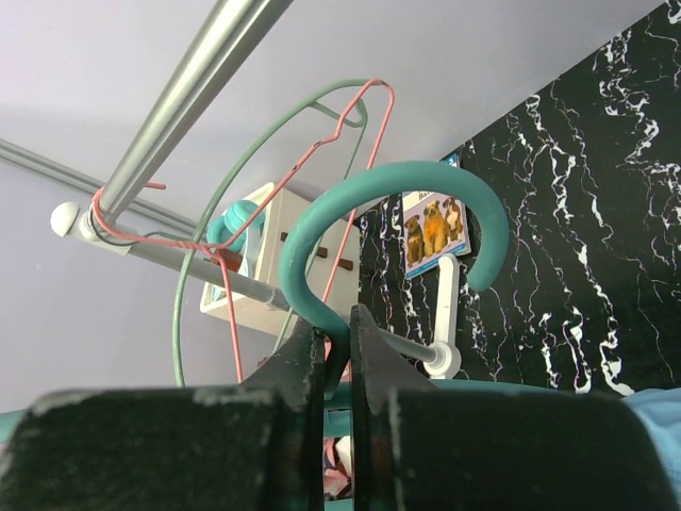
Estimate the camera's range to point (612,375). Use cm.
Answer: 49.7
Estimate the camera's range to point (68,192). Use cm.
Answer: 91.4
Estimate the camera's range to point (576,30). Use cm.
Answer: 65.6
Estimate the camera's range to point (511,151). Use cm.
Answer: 74.5
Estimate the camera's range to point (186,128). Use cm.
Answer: 20.9
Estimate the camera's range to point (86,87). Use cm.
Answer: 73.9
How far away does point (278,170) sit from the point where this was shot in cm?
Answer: 91.6
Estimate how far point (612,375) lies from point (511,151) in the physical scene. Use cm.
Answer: 41.6
